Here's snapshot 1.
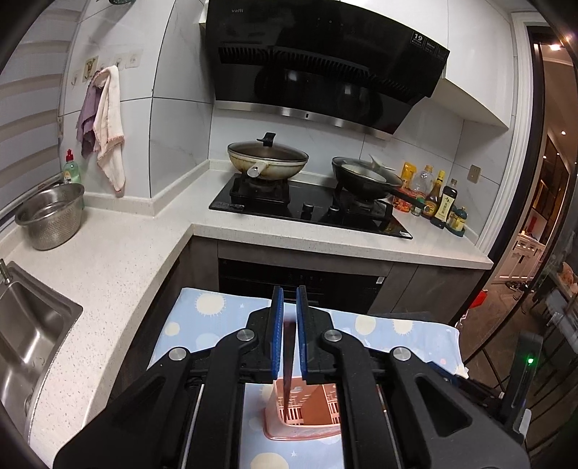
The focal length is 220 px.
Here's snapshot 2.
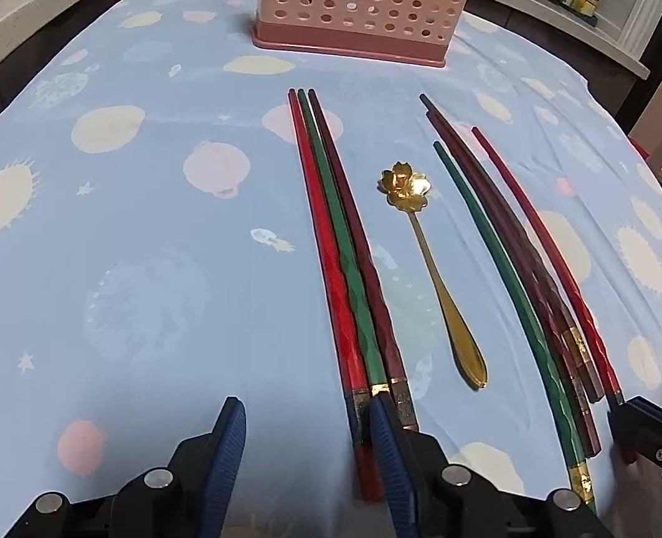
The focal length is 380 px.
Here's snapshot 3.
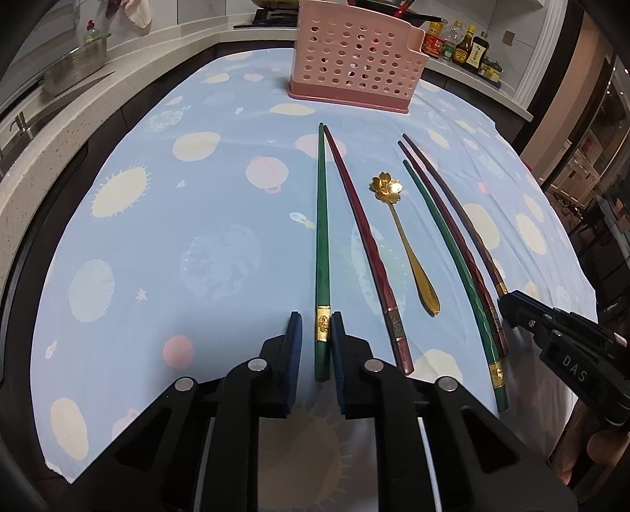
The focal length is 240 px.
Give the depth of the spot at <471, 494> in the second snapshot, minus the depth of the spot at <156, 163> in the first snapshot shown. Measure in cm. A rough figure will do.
-50
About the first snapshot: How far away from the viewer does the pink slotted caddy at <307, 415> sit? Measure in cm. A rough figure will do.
24
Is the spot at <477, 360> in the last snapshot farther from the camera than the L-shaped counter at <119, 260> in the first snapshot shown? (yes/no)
no
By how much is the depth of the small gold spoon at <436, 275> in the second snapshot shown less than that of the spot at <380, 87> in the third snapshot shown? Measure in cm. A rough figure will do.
10
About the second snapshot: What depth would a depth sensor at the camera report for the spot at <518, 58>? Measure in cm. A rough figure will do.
43
